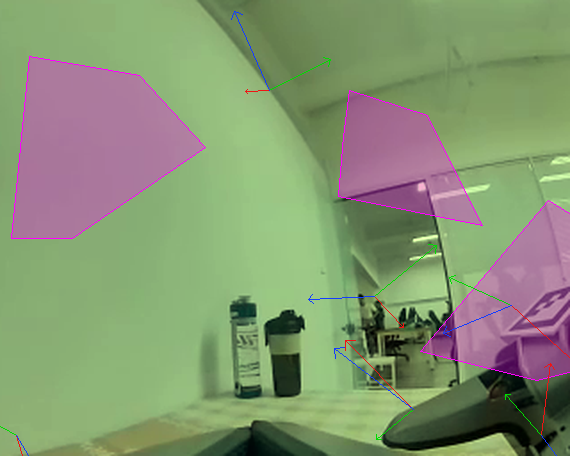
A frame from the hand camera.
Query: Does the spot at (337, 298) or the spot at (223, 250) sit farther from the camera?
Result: the spot at (337, 298)
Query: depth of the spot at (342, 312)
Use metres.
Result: 1.98 m
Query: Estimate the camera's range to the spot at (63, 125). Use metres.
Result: 0.40 m
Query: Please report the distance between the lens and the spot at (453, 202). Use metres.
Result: 2.35 m
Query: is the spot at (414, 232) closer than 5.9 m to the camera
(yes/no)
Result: yes
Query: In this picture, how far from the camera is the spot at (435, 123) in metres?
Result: 2.56 m
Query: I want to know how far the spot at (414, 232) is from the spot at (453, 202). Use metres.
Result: 1.11 m
